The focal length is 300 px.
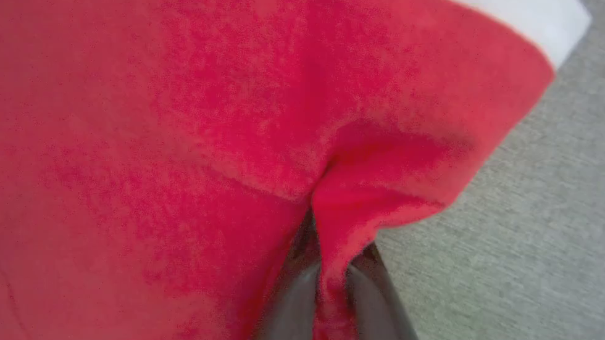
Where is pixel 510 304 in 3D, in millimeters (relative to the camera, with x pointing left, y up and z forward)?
(-65, -42, 89)

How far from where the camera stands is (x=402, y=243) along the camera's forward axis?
0.092 metres

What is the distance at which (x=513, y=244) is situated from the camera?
0.292 ft

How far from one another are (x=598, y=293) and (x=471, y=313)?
4.1cm

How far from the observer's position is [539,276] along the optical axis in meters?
0.088

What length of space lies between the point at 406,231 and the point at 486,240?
25mm

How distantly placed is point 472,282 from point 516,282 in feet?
0.045

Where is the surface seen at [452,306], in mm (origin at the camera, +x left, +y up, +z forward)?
(-47, -43, 91)

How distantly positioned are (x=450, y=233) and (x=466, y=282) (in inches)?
0.64

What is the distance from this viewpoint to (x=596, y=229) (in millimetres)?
87

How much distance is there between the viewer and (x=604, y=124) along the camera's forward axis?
87 millimetres

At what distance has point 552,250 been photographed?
88mm

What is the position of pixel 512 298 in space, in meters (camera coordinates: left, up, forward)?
(-0.065, -0.040, 0.089)

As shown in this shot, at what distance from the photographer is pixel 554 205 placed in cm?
8.8

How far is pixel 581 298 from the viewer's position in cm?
8.7

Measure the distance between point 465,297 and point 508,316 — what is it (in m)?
0.015

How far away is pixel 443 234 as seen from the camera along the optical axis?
9.1cm
